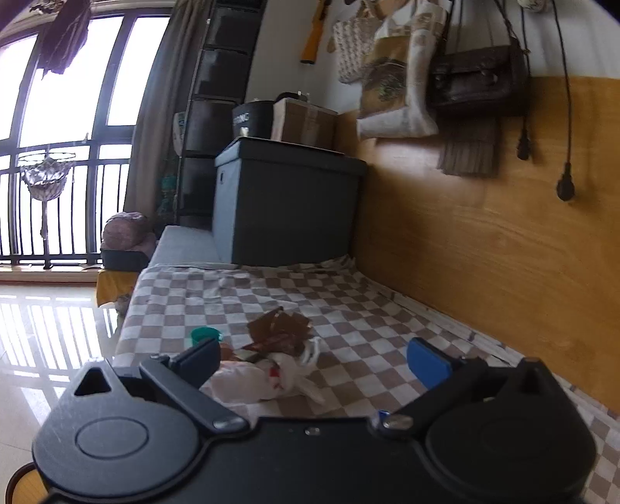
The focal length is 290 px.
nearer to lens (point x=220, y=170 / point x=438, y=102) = Point x=438, y=102.
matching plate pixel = Matching plate not visible.
